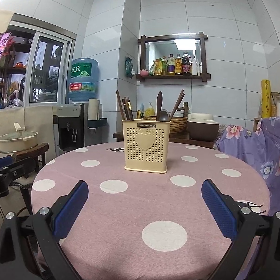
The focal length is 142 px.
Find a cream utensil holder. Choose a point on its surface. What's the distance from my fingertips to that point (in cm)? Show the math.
Where the fingertips would meet: pixel (146, 179), depth ≈ 12.9 cm
Cream utensil holder: pixel (146, 145), depth ≈ 41.0 cm
Ahead = object depth - fingertip depth = 41.0 - 12.9 = 28.1 cm
Right of the fingertips ≈ 0.3 cm
Down from the fingertips ≈ -2.2 cm
Distance = √(ahead² + right² + down²) = √(28.1² + 0.3² + (-2.2)²) = 28.2 cm
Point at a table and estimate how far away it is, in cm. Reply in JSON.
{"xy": [121, 213], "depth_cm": 23.6}
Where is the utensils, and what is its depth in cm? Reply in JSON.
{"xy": [159, 103], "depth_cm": 38.1}
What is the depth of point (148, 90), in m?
1.46
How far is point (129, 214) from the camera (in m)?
0.23
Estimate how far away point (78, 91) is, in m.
1.02
